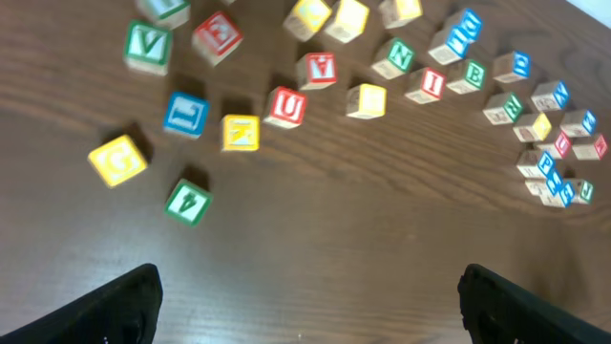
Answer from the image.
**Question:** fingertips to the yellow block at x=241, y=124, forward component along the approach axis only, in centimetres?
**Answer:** around 19.4 cm

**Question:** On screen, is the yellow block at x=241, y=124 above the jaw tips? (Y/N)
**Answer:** Y

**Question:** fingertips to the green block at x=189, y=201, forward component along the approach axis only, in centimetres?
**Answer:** around 15.2 cm

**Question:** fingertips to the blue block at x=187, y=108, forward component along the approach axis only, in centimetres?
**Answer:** around 18.4 cm

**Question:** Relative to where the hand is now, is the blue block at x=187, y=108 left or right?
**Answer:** left

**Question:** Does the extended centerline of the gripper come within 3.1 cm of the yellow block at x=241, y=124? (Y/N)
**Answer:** N

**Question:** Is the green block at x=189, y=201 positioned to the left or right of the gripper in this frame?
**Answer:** left

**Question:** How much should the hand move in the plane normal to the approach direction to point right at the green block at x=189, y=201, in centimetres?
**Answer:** left 9.9 cm, down 6.4 cm

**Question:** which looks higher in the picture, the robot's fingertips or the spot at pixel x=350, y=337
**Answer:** the robot's fingertips

